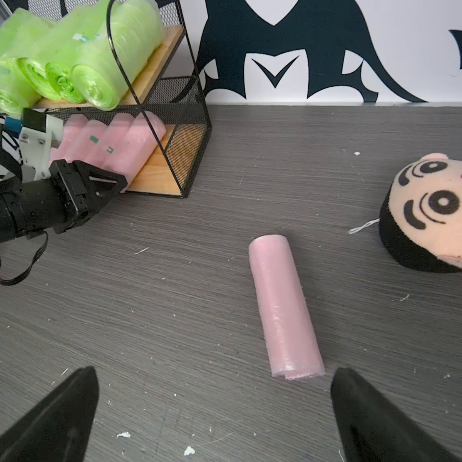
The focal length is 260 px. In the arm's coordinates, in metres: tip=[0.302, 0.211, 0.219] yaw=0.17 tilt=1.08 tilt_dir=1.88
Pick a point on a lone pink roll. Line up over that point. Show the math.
Lone pink roll: at (285, 307)
Where the gripper would land: (272, 407)
Error right in the picture ≈ 0.025 m
Error up in the picture ≈ 0.079 m
Picture right, in the arm's axes = (cos(yaw), sin(yaw)) = (cos(0.17), sin(0.17)) = (0.986, 0.169)
Picture up, in the arm's axes = (-sin(yaw), cos(yaw)) = (-0.169, 0.986)
Move = error right × picture right + error up × picture up = 0.025 × (0.986, 0.169) + 0.079 × (-0.169, 0.986) = (0.011, 0.082) m
Target = tip + move = (0.302, 0.211) + (0.011, 0.082) = (0.313, 0.293) m
Distance to move = √(0.011² + 0.082²) = 0.083 m
Lined up before the move (within 0.02 m)? 0.083 ≥ 0.02, so no
